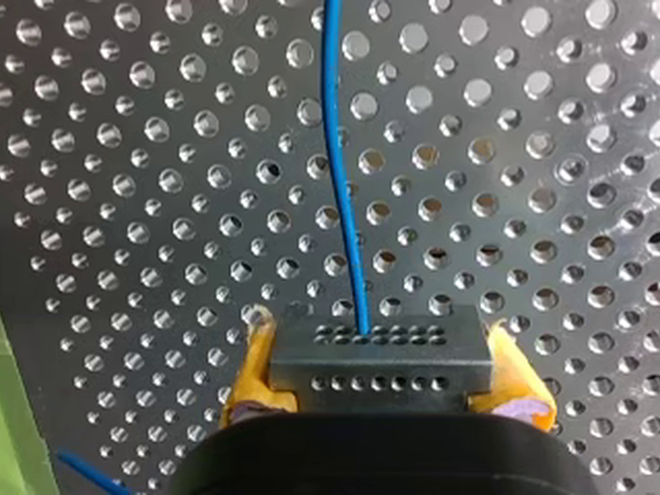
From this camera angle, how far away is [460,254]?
0.770 ft

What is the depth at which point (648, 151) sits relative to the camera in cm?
20.7

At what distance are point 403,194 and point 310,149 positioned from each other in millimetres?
38

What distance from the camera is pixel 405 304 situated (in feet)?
0.812

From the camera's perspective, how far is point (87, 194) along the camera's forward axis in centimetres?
25.9

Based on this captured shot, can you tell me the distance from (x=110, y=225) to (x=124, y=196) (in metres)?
0.015

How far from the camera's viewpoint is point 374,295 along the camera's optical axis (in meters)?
0.249

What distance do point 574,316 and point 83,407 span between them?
0.746ft

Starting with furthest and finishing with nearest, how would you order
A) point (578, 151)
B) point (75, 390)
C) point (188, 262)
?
1. point (75, 390)
2. point (188, 262)
3. point (578, 151)

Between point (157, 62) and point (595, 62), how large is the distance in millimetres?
152

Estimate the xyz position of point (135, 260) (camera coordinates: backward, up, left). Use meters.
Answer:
(-0.266, -0.006, 0.081)

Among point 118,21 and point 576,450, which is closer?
point 118,21

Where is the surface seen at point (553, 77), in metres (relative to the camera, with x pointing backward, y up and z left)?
(-0.205, 0.057, -0.075)

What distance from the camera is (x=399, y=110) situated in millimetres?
220

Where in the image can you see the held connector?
[380,357]

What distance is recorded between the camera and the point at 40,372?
299 millimetres

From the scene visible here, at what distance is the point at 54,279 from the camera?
27.7 cm

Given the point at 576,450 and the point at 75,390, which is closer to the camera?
the point at 576,450
